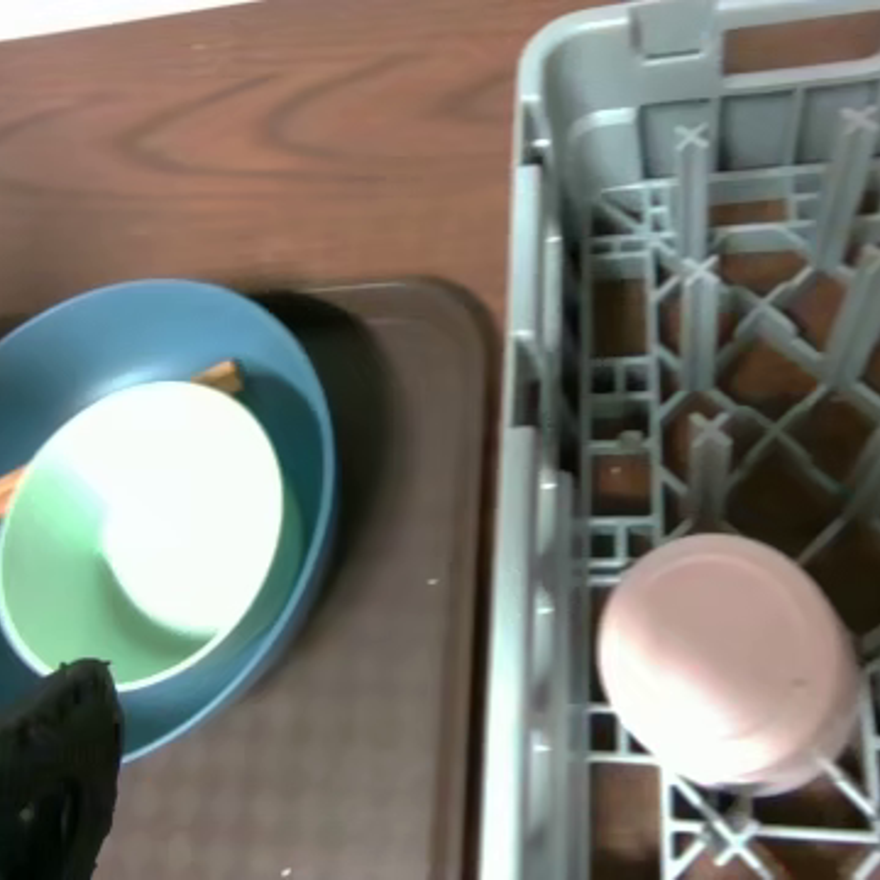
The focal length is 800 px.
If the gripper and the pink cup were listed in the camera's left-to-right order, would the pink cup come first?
no
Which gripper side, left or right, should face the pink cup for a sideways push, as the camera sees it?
right
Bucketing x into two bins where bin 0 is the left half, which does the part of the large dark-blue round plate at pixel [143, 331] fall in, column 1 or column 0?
column 0
